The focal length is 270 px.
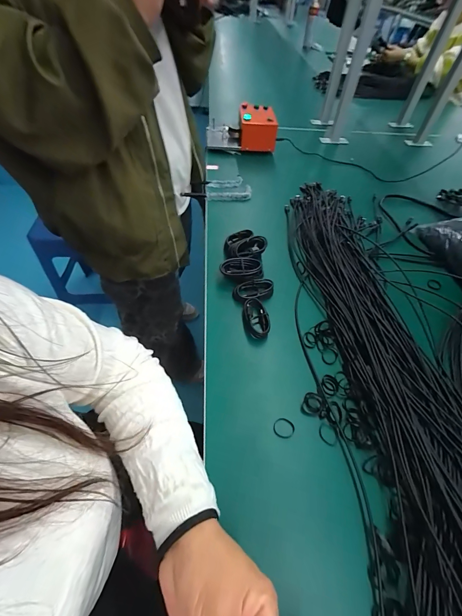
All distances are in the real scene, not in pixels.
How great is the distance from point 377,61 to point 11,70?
185.3 centimetres

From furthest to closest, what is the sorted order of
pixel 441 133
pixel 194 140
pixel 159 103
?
pixel 441 133 > pixel 194 140 > pixel 159 103

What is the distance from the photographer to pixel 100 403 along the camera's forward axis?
0.314 m

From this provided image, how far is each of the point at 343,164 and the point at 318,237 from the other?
16.80 inches

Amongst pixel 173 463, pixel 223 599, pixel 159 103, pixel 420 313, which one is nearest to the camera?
pixel 223 599

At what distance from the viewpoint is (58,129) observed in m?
0.387

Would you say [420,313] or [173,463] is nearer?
[173,463]

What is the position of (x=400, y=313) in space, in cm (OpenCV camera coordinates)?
(30.8, 0.8, 45.8)

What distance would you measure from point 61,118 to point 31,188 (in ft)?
0.616

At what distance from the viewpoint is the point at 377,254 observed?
560mm

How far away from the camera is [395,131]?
979 mm

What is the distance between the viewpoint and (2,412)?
0.565 ft

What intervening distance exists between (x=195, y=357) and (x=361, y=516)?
81.1cm

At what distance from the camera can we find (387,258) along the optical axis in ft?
1.813

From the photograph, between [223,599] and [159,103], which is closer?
[223,599]

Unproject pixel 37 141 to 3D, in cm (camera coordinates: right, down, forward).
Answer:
(-26.5, -23.2, 38.8)

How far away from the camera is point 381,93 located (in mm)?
1201

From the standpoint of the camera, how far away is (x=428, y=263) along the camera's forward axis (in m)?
0.546

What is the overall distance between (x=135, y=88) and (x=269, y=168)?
540mm

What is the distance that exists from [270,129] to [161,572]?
36.71 inches

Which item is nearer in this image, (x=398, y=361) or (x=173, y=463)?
(x=173, y=463)

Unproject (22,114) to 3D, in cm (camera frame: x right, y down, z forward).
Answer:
(-27.1, -25.5, 36.9)

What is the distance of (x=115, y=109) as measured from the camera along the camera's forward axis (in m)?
0.382
